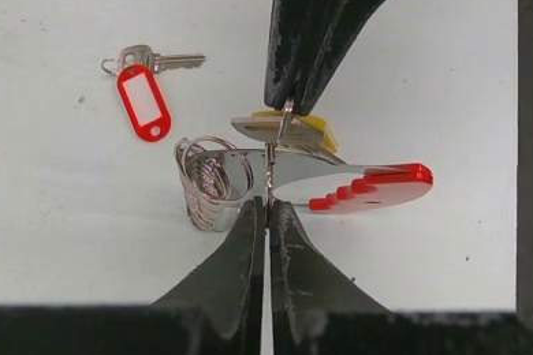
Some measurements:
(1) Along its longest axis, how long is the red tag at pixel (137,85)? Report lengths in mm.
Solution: That's around 48 mm.
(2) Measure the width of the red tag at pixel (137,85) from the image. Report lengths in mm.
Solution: 22 mm
